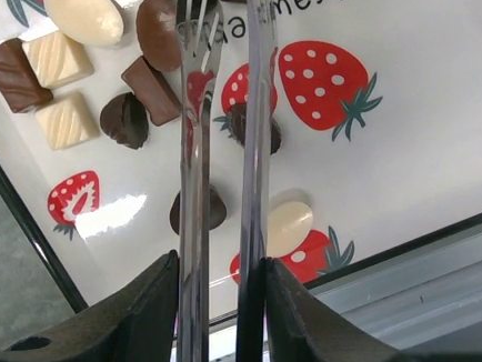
Operator: gap between jaw tips and the strawberry-print tray near (434, 104)? Don't use digits.
Robot: Eighteen centimetres.
Operator: In the direction the gripper is pointing, how far off is the chocolate near (4, 61)? Don't use digits.
Robot: Twelve centimetres.
Operator: Exercise: find the lateral displacement from the fingertips to the chocolate near (4, 61). Don't use digits.
Robot: Left twelve centimetres.
